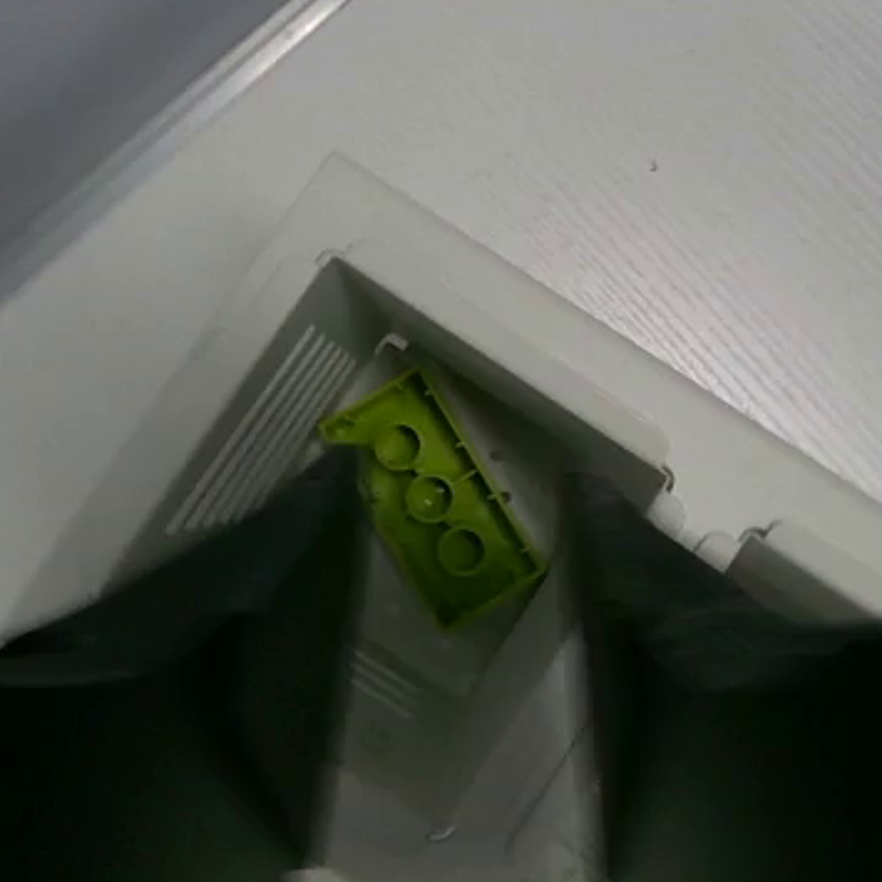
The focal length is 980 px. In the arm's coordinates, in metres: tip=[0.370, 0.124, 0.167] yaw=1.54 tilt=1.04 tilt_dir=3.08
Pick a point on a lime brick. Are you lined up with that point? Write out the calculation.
Lime brick: at (431, 493)
Spot straight below the gripper: (457, 484)
Error right in the image ≈ -0.006 m
Error up in the image ≈ -0.002 m
Image right, in the arm's axes = (cos(yaw), sin(yaw)) = (cos(1.54), sin(1.54)) = (0.031, 1.000)
Image up, in the arm's axes = (-sin(yaw), cos(yaw)) = (-1.000, 0.031)
Move = error right * image right + error up * image up = -0.006 * (0.031, 1.000) + (-0.002) * (-1.000, 0.031) = (0.002, -0.006) m
Goal = tip + move = (0.370, 0.124) + (0.002, -0.006) = (0.372, 0.118) m
Distance to move = sqrt(0.002^2 + (-0.006)^2) = 0.006 m
Lined up (within 0.02 m)? 0.006 < 0.02, so yes
